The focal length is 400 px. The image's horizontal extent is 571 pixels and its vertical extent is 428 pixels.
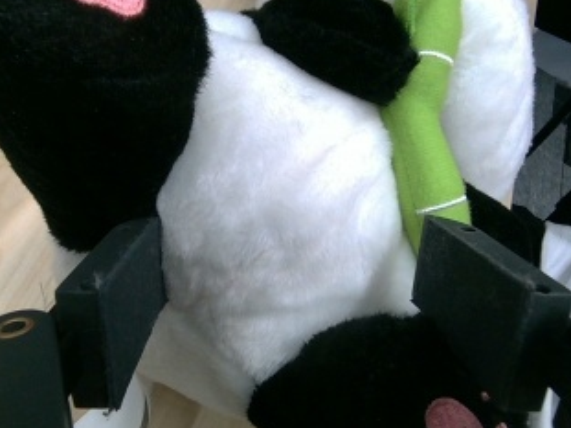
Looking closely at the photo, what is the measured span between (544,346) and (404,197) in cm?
5.8

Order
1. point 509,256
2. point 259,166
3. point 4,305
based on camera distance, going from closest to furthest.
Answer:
point 509,256, point 259,166, point 4,305

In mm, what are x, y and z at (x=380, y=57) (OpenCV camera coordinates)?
(27, -44, 114)

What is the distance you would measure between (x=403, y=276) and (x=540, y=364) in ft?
0.112

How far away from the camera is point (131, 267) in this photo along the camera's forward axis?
0.250 feet

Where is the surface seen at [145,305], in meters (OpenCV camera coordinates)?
(-0.030, 0.020, 0.084)

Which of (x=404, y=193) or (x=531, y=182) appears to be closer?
(x=404, y=193)

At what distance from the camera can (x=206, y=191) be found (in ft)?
0.347

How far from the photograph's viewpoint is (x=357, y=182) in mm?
113

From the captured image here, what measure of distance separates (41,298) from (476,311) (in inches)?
6.85

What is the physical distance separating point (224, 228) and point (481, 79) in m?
0.100

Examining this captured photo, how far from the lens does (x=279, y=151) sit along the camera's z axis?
0.354 ft

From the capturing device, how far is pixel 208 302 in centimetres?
10.8

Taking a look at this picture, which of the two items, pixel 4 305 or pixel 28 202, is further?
pixel 28 202

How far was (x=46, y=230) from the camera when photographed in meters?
0.184

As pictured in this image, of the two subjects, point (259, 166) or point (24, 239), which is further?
point (24, 239)

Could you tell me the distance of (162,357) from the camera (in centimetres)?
11.9

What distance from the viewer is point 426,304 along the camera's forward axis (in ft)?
0.302

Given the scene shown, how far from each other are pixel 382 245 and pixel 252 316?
4.0 centimetres

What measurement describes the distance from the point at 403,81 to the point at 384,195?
3.3 cm

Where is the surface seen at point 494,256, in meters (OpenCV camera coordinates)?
(0.038, 0.008, 0.075)

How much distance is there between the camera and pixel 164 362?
11.9cm

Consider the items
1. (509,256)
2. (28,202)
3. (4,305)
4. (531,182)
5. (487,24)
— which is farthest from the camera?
(531,182)
